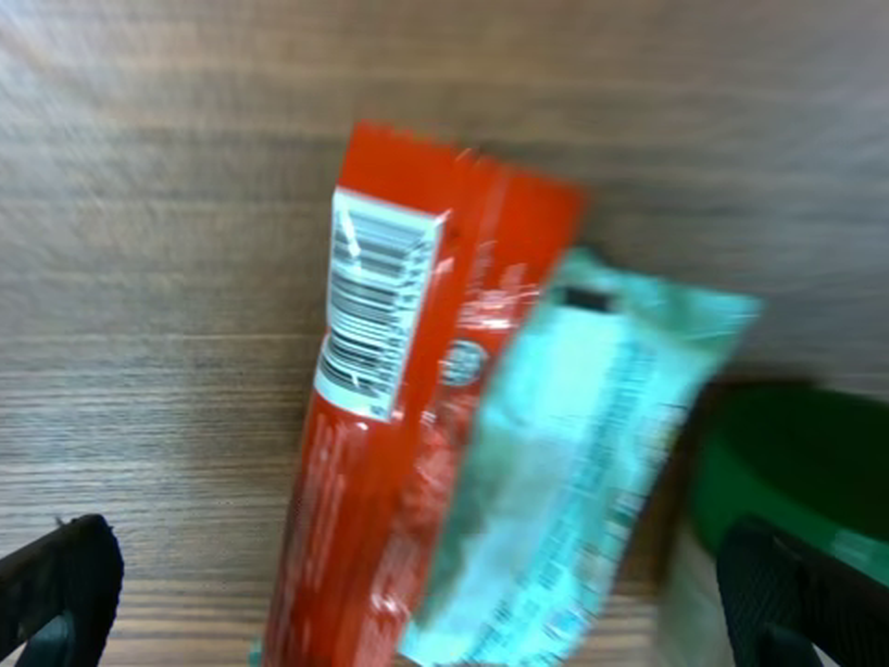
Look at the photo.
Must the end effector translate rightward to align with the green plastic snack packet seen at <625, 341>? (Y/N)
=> Y
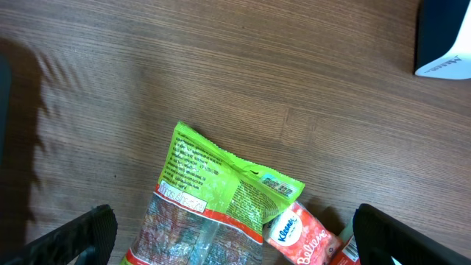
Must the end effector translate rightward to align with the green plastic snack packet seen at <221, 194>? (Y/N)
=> N
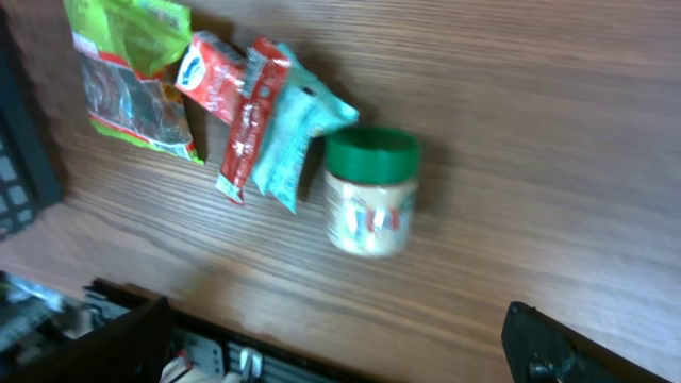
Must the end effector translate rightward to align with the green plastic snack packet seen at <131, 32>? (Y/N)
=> N
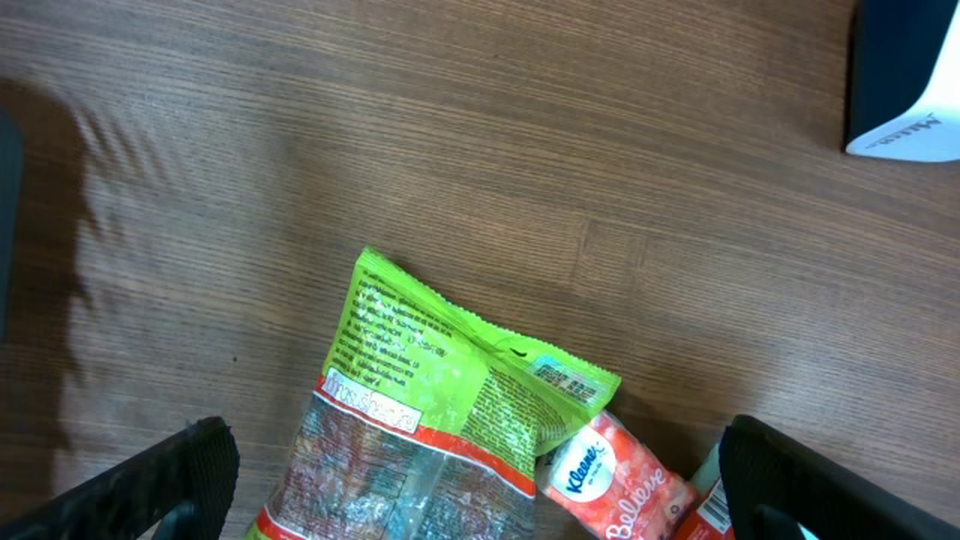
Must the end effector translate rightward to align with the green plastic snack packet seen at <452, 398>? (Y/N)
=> N
